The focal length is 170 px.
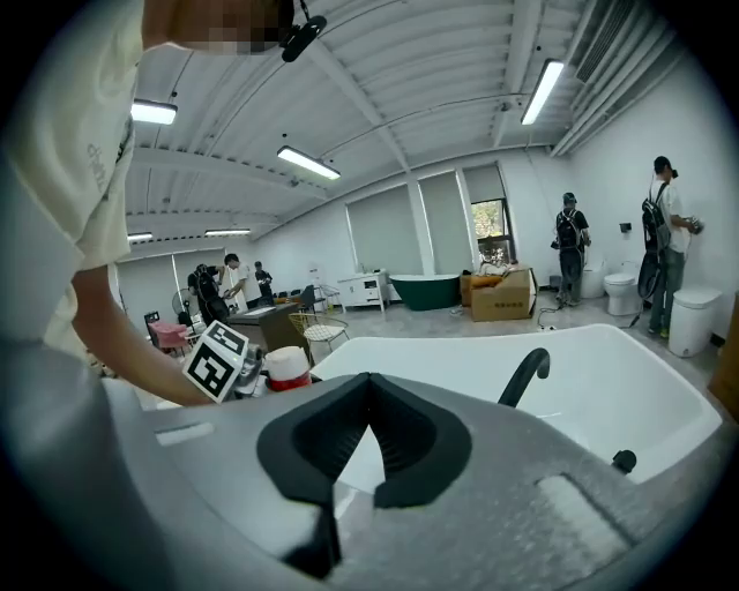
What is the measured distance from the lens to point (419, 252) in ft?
11.33

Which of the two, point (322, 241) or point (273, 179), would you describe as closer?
point (273, 179)

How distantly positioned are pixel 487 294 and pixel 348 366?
197.2 centimetres

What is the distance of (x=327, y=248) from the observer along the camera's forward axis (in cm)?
420.5

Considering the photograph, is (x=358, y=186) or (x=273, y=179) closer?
(x=273, y=179)

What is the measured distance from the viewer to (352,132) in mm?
1887

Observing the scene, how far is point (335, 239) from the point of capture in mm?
4064

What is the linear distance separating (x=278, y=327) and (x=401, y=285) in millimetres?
2112

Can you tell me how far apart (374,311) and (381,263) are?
1.06m

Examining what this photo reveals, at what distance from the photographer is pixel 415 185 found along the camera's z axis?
3.11 m

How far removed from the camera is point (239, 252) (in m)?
4.67

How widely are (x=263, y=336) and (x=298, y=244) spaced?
12.231 ft

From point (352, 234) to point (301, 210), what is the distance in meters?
1.55

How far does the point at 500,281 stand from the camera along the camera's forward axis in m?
1.89

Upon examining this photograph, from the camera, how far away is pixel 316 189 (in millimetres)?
3306

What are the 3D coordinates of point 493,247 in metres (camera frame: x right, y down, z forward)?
(2.432, -0.908, 2.995)

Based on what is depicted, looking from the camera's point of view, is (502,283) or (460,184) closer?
(502,283)

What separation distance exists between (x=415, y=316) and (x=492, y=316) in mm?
1168

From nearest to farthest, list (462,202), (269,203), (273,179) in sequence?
(273,179) < (462,202) < (269,203)

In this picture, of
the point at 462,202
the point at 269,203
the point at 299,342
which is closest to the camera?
the point at 299,342

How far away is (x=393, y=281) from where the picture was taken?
312.2 centimetres

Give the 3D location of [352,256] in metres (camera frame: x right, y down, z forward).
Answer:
(-0.407, -0.849, 3.988)

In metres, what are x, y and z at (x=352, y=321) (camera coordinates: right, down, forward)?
(-0.325, 0.517, 3.201)
